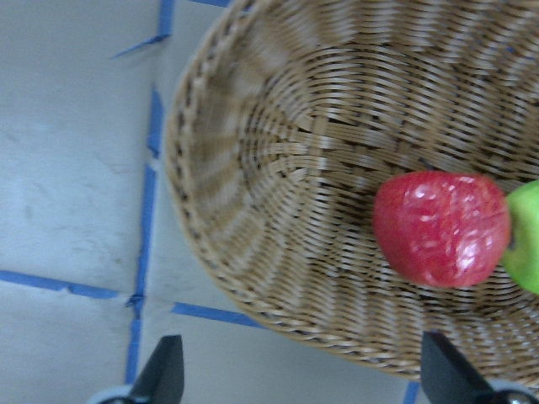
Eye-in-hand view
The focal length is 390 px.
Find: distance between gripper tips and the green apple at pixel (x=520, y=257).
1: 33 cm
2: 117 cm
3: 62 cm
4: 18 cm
4
